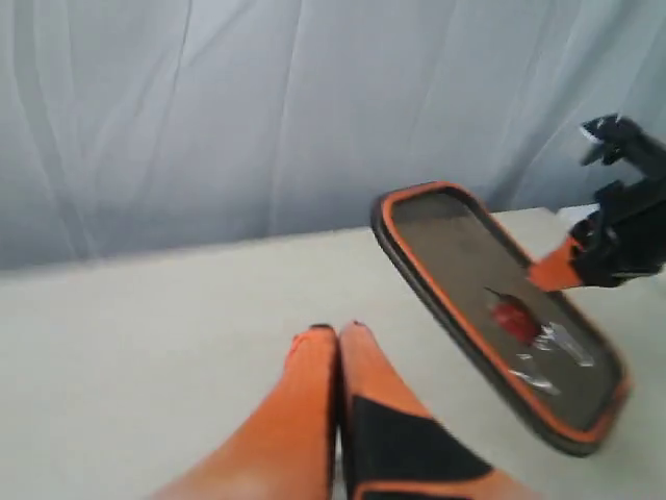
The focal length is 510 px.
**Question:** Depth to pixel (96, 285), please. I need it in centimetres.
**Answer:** around 56.3 centimetres

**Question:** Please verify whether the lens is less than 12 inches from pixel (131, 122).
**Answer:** no

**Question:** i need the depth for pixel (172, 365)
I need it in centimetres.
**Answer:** around 50.0 centimetres

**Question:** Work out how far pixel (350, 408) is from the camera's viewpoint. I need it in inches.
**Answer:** around 3.4 inches

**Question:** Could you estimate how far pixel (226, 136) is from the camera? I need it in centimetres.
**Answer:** around 70.3 centimetres

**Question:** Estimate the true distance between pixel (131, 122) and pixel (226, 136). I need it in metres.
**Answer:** around 0.123 metres

